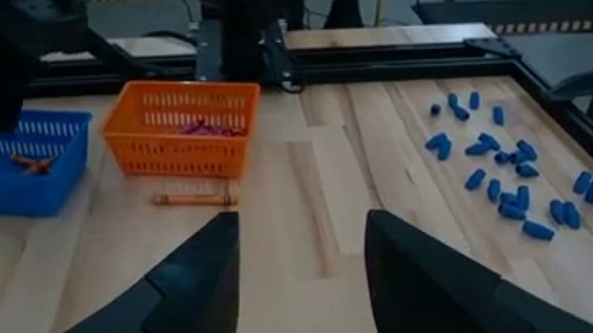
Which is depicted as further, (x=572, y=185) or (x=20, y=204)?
(x=572, y=185)

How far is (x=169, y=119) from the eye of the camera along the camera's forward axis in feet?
1.944

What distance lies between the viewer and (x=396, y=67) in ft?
2.365

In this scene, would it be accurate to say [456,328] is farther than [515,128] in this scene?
No

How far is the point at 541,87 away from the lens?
26.82 inches

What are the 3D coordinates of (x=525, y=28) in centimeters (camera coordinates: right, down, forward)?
(123.8, -75.6, 297.9)

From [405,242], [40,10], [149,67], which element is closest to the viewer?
[405,242]

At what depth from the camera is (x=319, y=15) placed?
3.088 m

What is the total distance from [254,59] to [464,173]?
297 mm

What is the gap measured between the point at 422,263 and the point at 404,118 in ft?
1.898

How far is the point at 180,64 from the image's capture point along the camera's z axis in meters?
0.719

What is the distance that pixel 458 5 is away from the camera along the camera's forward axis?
3.232 metres

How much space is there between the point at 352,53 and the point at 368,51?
0.024 metres

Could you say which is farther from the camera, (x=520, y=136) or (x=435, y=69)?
(x=435, y=69)

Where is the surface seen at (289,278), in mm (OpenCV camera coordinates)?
(-7, 91, 441)

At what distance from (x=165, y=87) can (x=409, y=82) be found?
0.326 metres

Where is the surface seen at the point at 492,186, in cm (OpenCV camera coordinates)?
(18.9, 1.9, 53.8)

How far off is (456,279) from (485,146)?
1.801 feet

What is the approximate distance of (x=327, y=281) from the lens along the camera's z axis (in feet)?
1.443

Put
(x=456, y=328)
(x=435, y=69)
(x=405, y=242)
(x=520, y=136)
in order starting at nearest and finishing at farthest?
(x=456, y=328) < (x=405, y=242) < (x=520, y=136) < (x=435, y=69)

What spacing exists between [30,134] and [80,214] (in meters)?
0.124

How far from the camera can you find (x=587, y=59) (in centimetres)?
273.8

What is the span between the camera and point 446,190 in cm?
54.1
